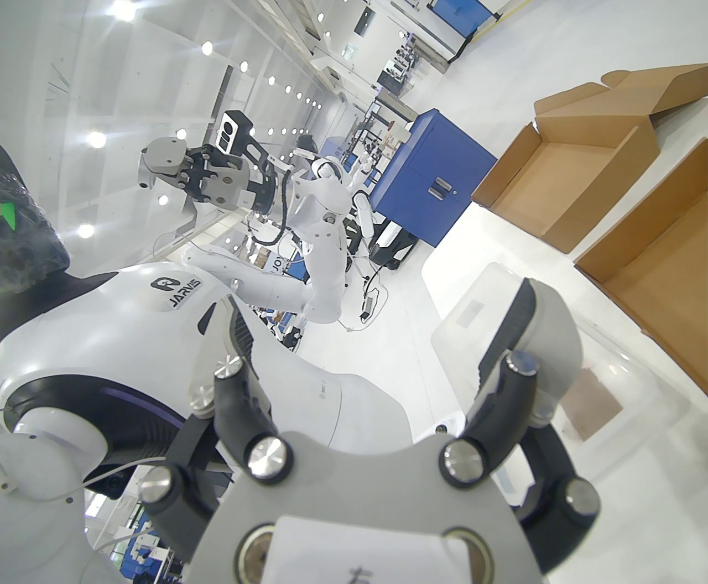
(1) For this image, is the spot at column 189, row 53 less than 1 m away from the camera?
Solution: nope
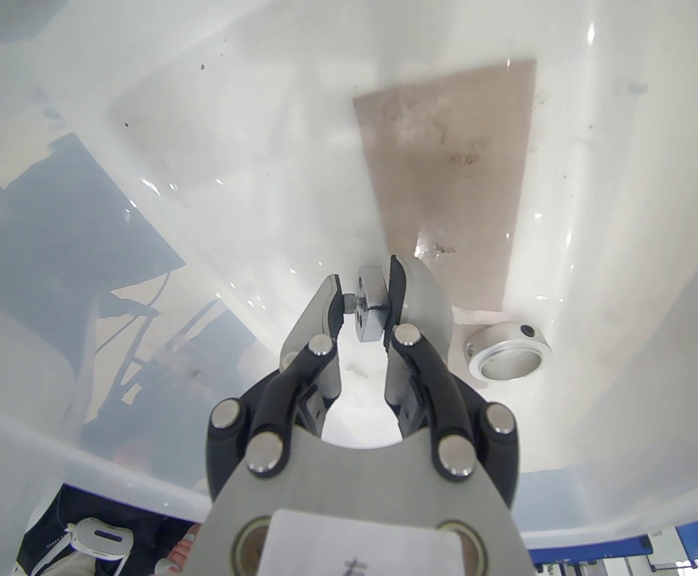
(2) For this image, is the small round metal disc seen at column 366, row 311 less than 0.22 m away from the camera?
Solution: yep
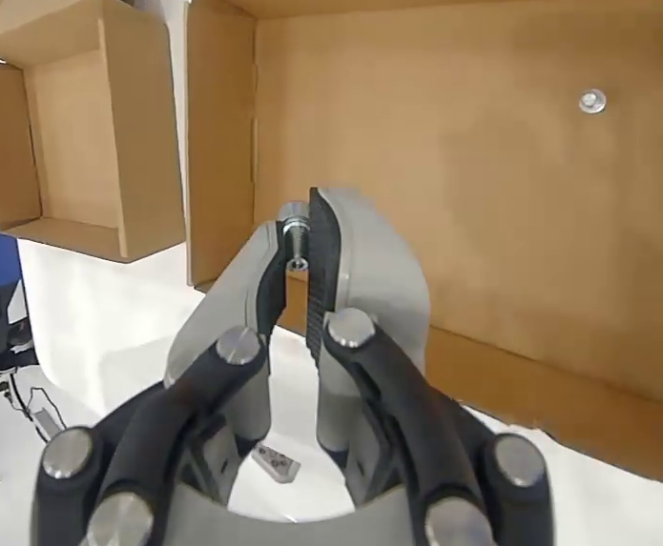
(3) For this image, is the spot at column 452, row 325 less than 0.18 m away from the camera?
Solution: nope
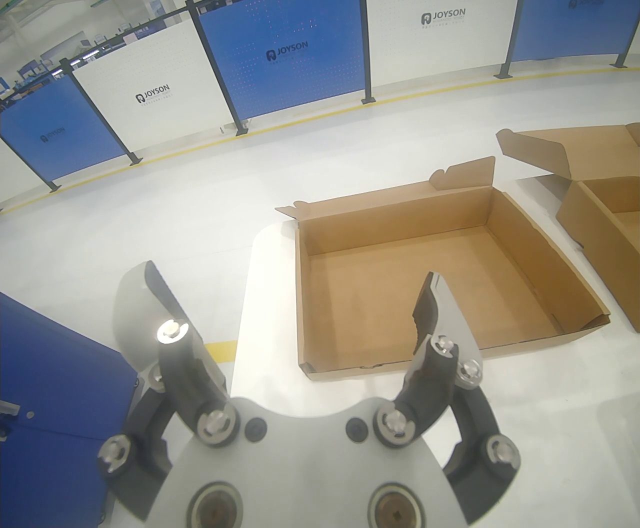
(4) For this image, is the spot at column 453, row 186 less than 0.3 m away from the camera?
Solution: nope
